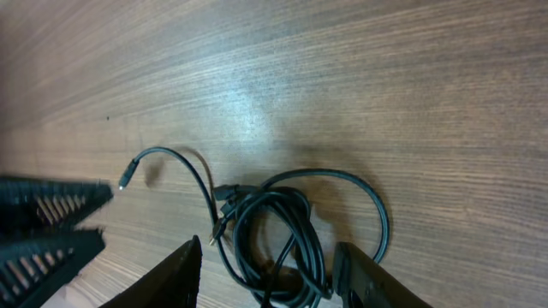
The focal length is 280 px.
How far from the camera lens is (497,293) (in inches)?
6.99

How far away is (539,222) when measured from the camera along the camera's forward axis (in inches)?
6.43

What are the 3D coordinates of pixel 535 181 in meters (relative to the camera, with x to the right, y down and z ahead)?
(0.156, 0.017, 0.162)

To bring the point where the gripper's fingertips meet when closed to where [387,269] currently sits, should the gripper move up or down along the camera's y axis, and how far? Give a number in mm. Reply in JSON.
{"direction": "down", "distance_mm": 55}

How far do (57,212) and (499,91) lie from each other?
0.320m

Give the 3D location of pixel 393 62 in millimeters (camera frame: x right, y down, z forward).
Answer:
(88, -65, 198)

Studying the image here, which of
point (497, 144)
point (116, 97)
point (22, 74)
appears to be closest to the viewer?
point (497, 144)

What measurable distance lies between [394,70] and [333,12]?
0.223ft

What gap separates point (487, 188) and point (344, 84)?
119mm

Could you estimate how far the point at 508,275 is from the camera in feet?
0.569

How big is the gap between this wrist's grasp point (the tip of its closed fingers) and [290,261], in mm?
181

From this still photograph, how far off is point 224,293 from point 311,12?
30.2 centimetres

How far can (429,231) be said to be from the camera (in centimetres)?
19.6

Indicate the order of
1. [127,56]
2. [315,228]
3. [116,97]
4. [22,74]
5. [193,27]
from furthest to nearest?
1. [22,74]
2. [116,97]
3. [127,56]
4. [193,27]
5. [315,228]

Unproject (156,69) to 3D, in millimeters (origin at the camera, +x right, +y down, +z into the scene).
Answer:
(-144, -105, 347)

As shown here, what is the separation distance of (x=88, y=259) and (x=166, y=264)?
125 millimetres

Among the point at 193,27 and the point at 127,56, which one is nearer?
the point at 193,27

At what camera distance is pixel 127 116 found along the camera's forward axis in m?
0.391

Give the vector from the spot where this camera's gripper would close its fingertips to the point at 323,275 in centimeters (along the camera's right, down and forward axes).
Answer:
(4.1, 6.0, 12.1)

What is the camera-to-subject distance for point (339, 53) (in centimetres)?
21.9

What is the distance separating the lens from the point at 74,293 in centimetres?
55.8

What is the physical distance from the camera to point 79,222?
217 millimetres

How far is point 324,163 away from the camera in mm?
235

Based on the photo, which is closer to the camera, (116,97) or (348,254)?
(348,254)

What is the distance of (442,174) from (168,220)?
0.313 metres

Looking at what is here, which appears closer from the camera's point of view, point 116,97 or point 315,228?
point 315,228

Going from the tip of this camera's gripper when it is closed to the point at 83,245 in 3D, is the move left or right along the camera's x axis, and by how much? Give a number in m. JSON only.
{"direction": "left", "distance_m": 0.108}
